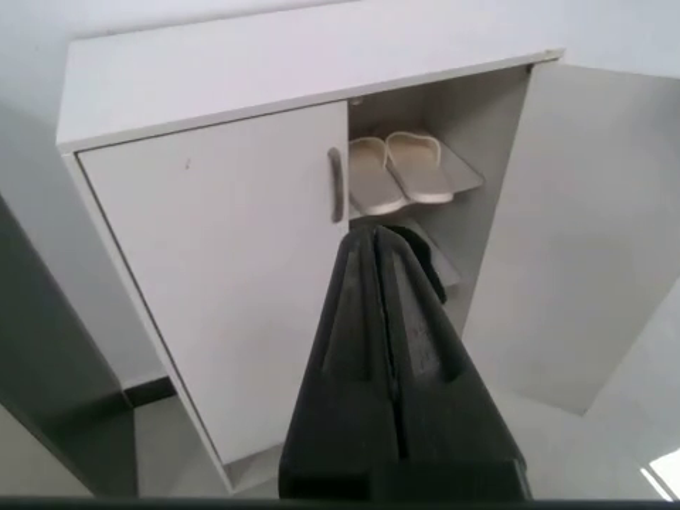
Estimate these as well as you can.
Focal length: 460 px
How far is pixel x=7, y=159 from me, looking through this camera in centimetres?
67.3 cm.

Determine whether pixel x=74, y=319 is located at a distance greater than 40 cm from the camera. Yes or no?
Yes.

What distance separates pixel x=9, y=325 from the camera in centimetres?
62.0 cm.

